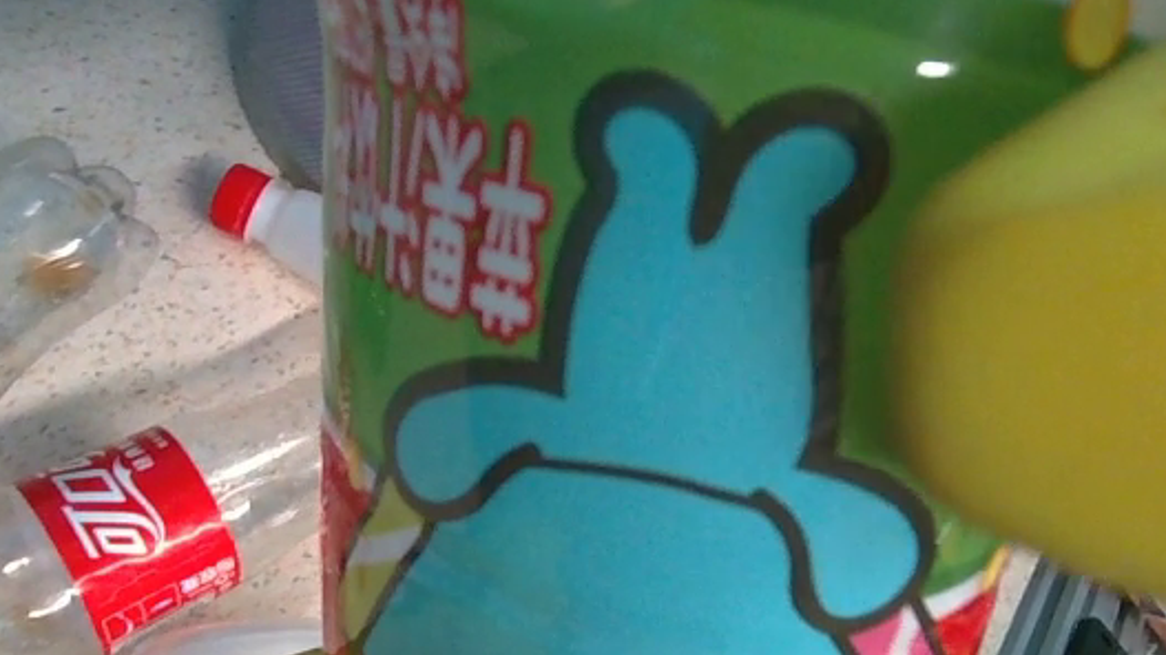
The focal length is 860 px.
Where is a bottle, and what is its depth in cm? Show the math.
Location: (36, 580)
Endpoints: (68, 463), (136, 634)
Size in the image = √((136 − 68)² + (634 − 463)²) = 184 px
True size ≈ 5.6 cm
Depth = focal length × true size / size in the image = 860 × 5.6 / 184 = 26.2 cm
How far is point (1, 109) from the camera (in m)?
0.35
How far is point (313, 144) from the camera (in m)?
0.37
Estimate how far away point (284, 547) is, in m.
0.31
